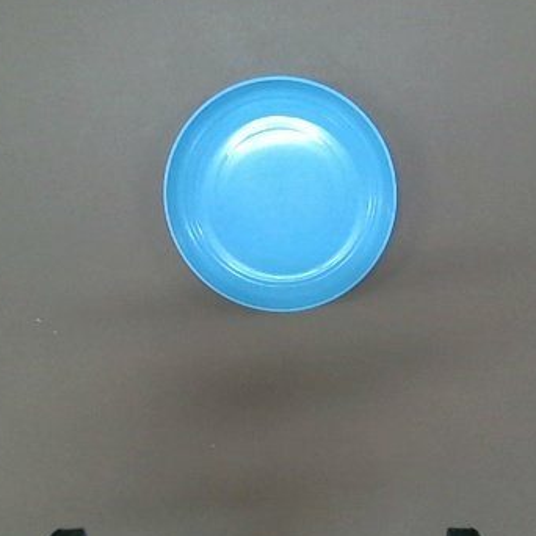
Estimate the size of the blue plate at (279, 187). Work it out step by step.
True size ≈ 19.7 cm
Edge pixels: (280, 77), (280, 311)
Size in pixels = 311 − 77 = 234 px
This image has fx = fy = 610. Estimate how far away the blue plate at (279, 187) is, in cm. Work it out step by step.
Depth = focal length × true size / size in pixels = 610 × 19.7 / 234 = 51.4 cm
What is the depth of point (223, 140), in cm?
51.8
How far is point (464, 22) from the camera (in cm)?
50.7
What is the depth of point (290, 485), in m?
0.61
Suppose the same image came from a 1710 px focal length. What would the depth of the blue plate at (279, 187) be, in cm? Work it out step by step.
Depth = focal length × true size / size in pixels = 1710 × 19.7 / 234 = 144.0 cm
